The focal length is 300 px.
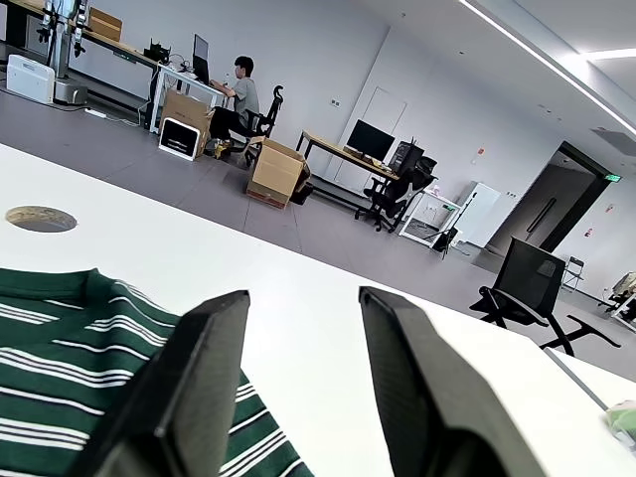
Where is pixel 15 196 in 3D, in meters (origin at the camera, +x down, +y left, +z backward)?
(-0.069, 0.310, -0.309)

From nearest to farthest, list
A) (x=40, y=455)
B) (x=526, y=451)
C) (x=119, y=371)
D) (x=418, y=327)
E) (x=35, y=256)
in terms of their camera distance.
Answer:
1. (x=526, y=451)
2. (x=418, y=327)
3. (x=40, y=455)
4. (x=119, y=371)
5. (x=35, y=256)

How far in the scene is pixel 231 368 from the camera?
3.16 inches

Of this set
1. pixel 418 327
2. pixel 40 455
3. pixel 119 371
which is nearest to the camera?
pixel 418 327

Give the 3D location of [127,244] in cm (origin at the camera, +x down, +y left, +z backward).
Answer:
(-1.9, 20.1, -32.6)

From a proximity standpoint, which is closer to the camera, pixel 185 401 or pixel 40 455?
pixel 185 401

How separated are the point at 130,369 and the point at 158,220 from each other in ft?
0.794

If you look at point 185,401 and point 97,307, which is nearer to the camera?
point 185,401

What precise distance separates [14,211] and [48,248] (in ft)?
0.214

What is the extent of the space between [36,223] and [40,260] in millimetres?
59

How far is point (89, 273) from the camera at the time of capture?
0.238 metres

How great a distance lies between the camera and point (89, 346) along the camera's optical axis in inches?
7.85

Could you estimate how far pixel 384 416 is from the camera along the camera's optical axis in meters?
0.075

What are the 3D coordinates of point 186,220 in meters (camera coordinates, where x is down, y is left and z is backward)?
(-0.058, 0.175, -0.412)

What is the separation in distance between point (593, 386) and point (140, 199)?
0.854 metres

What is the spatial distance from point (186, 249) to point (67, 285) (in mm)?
138

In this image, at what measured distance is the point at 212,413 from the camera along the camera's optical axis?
6.7 cm

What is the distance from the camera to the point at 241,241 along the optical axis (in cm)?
43.0

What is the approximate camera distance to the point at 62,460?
0.137m

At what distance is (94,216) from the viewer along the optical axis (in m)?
0.340

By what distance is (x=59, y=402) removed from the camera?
0.158m

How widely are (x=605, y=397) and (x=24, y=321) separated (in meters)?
0.843

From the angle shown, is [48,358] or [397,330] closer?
[397,330]
